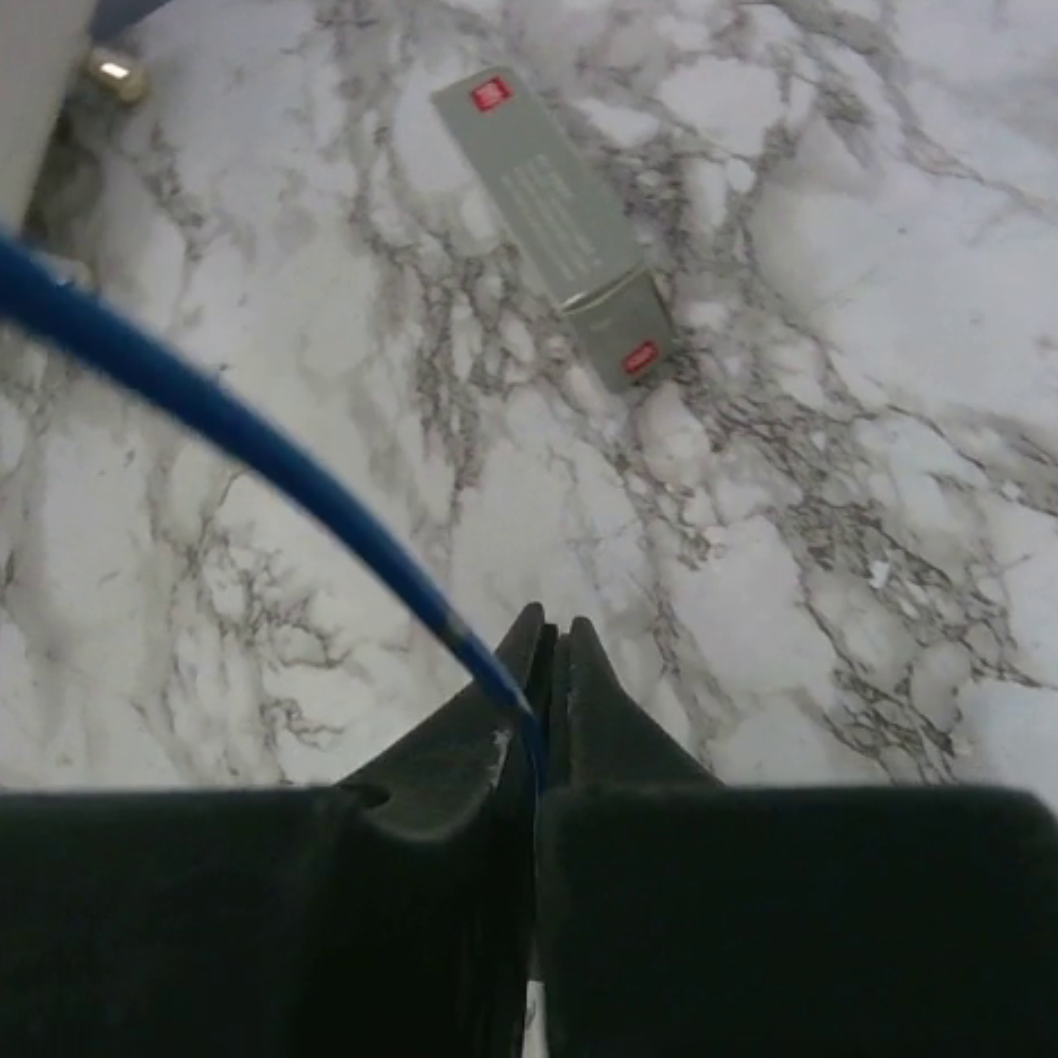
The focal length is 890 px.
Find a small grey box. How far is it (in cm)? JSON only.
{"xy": [568, 222], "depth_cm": 28.1}
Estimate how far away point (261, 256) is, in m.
0.392
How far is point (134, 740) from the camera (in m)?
0.326
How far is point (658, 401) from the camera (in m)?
0.314
